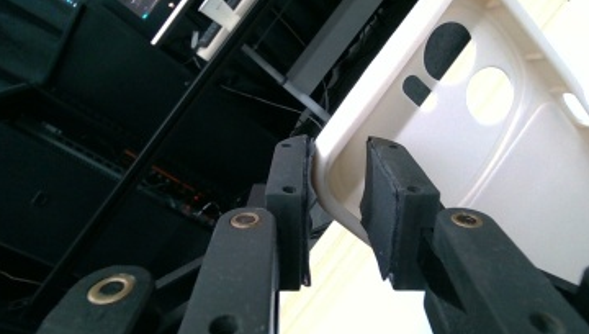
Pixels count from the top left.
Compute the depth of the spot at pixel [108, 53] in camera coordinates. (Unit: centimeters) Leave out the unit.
131.7
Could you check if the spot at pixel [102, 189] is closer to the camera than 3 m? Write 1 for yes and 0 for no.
1
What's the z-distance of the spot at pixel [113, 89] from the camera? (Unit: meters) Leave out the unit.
1.425
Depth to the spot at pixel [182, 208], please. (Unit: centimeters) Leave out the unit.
167.8
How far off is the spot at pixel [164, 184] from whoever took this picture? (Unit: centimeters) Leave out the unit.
177.4
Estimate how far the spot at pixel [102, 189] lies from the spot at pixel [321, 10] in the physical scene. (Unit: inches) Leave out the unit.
50.8
